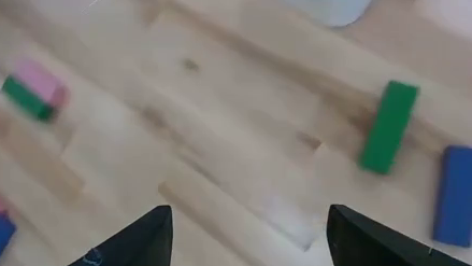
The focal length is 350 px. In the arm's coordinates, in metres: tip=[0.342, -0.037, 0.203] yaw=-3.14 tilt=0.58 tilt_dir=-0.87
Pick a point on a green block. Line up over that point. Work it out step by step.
Green block: at (388, 126)
Spot straight below the gripper: (330, 201)
Gap right in the picture ≈ 0.048 m
Gap up in the picture ≈ 0.061 m
Picture right, in the arm's axes = (cos(yaw), sin(yaw)) = (cos(-3.14), sin(-3.14)) = (-1.000, -0.002)
Picture up, in the arm's axes = (-sin(yaw), cos(yaw)) = (0.002, -1.000)
Move = gap right × picture right + gap up × picture up = 0.048 × (-1.000, -0.002) + 0.061 × (0.002, -1.000) = (-0.048, -0.061) m
New position = tip + move = (0.342, -0.037) + (-0.048, -0.061) = (0.294, -0.098) m
Length of the move = √((-0.048)² + (-0.061)²) = 0.078 m
Already lined up (within 0.02 m)? 0.078 ≥ 0.02, so no
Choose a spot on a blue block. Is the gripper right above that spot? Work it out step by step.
Blue block: at (459, 196)
Spot straight below the gripper: (330, 201)
Gap right in the picture ≈ 0.095 m
Gap up in the picture ≈ 0.006 m
Picture right, in the arm's axes = (cos(yaw), sin(yaw)) = (cos(-3.14), sin(-3.14)) = (-1.000, -0.002)
Picture up, in the arm's axes = (-sin(yaw), cos(yaw)) = (0.002, -1.000)
Move = gap right × picture right + gap up × picture up = 0.095 × (-1.000, -0.002) + 0.006 × (0.002, -1.000) = (-0.095, -0.006) m
New position = tip + move = (0.342, -0.037) + (-0.095, -0.006) = (0.247, -0.043) m
Length of the move = √((-0.095)² + (-0.006)²) = 0.095 m
Lined up (within 0.02 m)? 0.095 ≥ 0.02, so no
